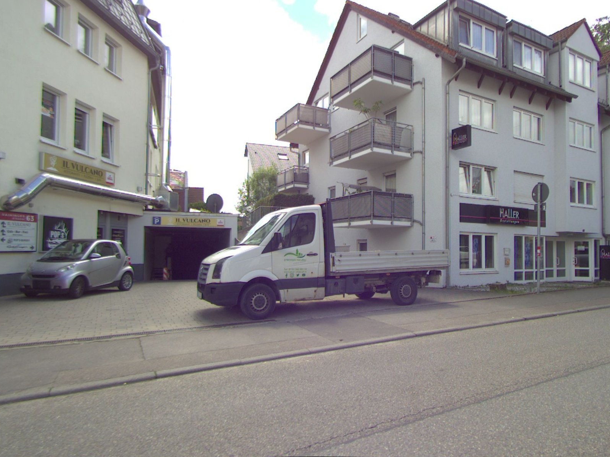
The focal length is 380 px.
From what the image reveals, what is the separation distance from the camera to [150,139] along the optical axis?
20.4m

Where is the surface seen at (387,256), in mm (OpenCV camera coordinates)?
(1945, 638, 8720)

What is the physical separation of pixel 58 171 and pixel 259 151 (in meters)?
34.4

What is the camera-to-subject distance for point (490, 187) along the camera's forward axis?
1494 centimetres

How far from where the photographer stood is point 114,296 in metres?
9.78

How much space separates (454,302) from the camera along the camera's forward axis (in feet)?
28.9

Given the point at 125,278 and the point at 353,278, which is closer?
the point at 353,278

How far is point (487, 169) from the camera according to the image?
1507cm

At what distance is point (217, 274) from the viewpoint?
7.20 m

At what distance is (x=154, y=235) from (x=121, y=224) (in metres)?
9.18

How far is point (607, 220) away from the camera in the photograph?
59.9 feet

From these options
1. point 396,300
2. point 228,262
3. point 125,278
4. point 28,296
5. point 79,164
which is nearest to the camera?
point 228,262

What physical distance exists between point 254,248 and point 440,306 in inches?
173

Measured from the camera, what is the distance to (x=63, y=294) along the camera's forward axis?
32.2 feet

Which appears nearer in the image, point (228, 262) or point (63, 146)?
point (228, 262)

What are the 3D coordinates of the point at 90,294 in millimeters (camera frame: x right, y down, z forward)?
(-5480, 1635, 9845)

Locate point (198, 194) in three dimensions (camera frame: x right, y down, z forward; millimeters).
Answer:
(-19986, -6169, 71361)

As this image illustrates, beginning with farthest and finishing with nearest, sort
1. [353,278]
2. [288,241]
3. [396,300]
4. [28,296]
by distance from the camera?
[28,296] > [396,300] > [353,278] > [288,241]

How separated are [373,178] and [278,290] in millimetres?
10619

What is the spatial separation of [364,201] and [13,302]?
10.6 meters

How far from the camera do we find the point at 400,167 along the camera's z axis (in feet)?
50.2

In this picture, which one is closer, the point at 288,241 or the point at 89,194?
the point at 288,241

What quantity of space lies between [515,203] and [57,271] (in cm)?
1625
